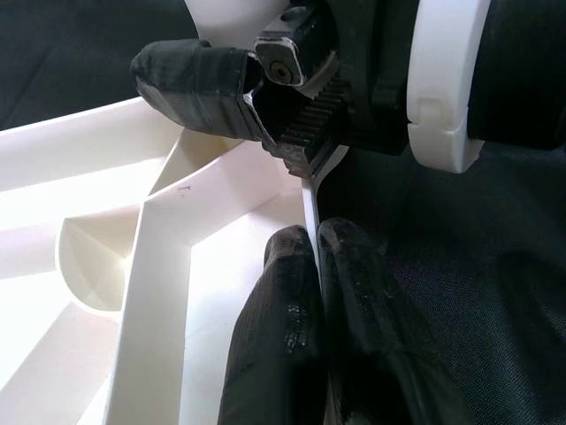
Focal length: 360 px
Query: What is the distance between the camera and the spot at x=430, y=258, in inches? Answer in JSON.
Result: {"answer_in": 6.1}
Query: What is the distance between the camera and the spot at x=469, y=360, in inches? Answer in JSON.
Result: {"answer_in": 5.3}
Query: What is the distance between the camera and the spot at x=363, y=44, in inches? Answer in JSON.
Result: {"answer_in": 3.2}
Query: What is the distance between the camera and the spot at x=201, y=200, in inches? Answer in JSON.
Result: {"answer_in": 5.8}
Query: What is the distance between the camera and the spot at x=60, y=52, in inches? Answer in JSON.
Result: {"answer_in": 12.3}
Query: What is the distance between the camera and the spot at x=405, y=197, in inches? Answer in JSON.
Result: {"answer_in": 6.7}
